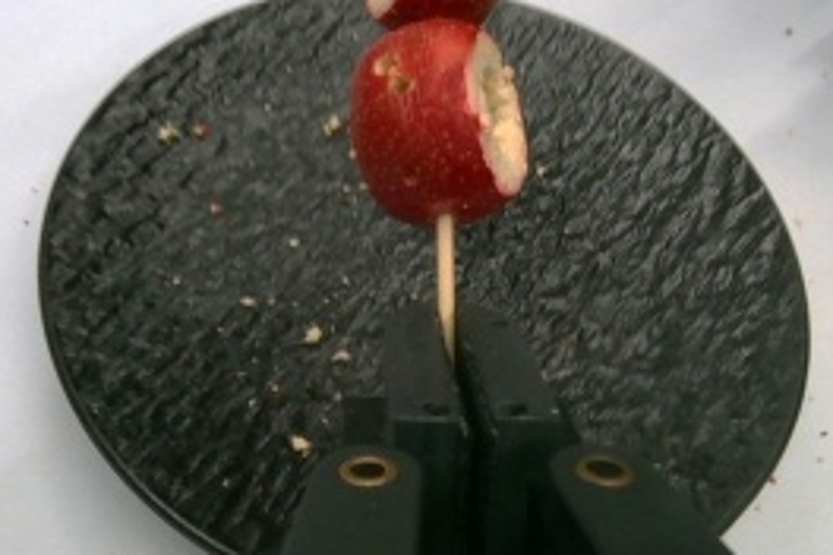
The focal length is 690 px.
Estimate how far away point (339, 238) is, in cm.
20.0
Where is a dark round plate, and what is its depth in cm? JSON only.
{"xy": [225, 250], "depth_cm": 19.0}
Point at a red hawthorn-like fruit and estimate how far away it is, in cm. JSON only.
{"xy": [437, 121], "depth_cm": 8.9}
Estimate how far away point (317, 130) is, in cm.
21.8
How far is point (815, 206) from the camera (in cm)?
23.9
